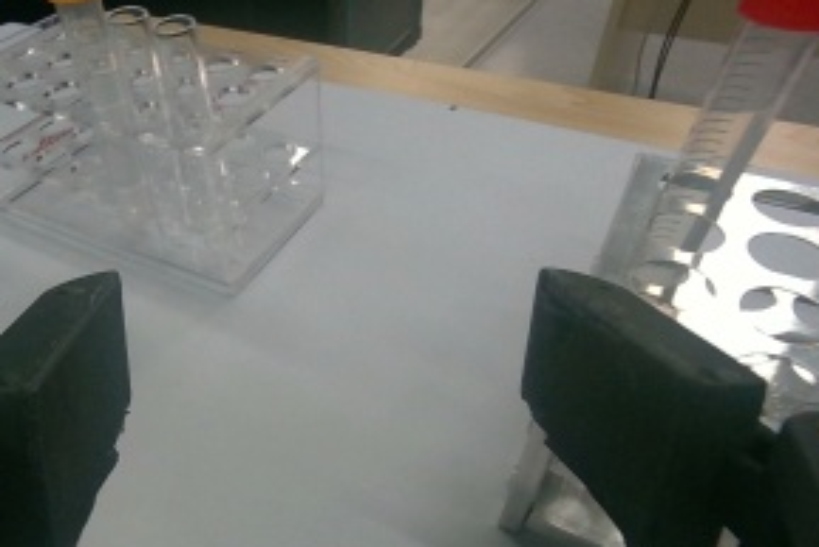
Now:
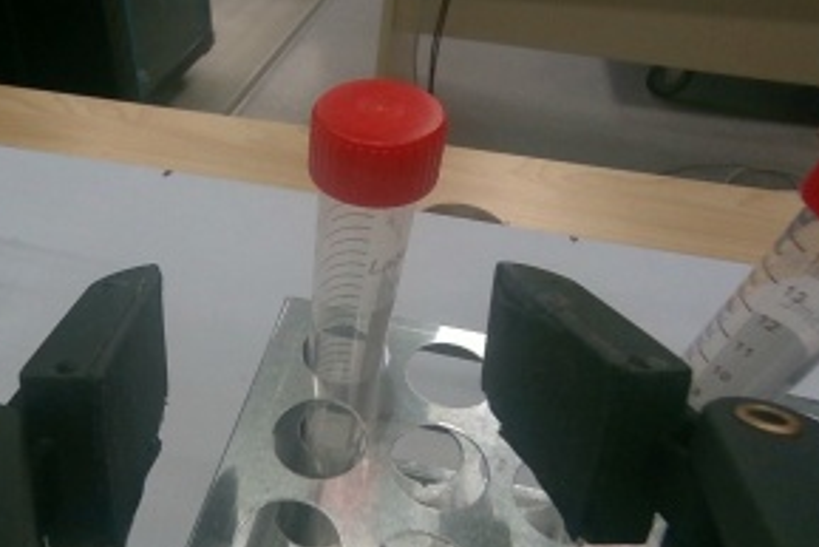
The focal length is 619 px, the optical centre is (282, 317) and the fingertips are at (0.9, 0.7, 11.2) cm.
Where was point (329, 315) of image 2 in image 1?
[686, 159]
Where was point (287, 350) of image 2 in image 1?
[646, 191]
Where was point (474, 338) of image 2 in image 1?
out of view
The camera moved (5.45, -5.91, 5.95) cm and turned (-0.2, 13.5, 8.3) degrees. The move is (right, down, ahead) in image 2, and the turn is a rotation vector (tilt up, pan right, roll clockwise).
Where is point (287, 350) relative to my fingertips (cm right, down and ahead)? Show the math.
Match in image 1: (646, 191)
Lens distortion: small
With the camera's turn undone = (646, 191) rotated by (0.2, -13.5, -8.3) degrees = (452, 164)
Disparity in y = 164 − 350 = -186 px
Pixels from centre = 164 − 317 = -153 px
Depth = (focal length × move down − pixels from centre × move ahead) ÷ disparity = (619 × (-5.91) − (-153) × 5.95) ÷ (-186) = (-3658.29 − (-910.35)) ÷ (-186) = -2747.94 ÷ (-186) = 14.8 cm
Right of the camera = (x − centre x) × depth ÷ focal length = (287 − 282) × 14.8 ÷ 619 = 0.1 cm
Down from the camera = (y − centre y) × depth ÷ focal length = (350 − 317) × 14.8 ÷ 619 = 0.8 cm
From the fingertips = (right, down, depth) − fingertips = (0.1, 0.8, 14.8) − (0.9, 0.7, 11.2) = (-0.8, 0.1, 3.6) cm
Between the fingers? no
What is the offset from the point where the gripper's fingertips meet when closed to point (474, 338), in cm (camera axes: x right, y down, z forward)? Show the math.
Match in image 1: out of view, so can't triangulate
Depth by eye ≈ 14.1 cm
Right of the camera = (x − centre x) × depth ÷ focal length = (474 − 282) × 14.1 ÷ 619 = 4.4 cm
Down from the camera = (y − centre y) × depth ÷ focal length = (338 − 317) × 14.1 ÷ 619 = 0.5 cm
From the fingertips = (right, down, depth) − fingertips = (4.4, 0.5, 14.1) − (0.9, 0.7, 11.2) = (3.5, -0.2, 2.9) cm
Between the fingers? no
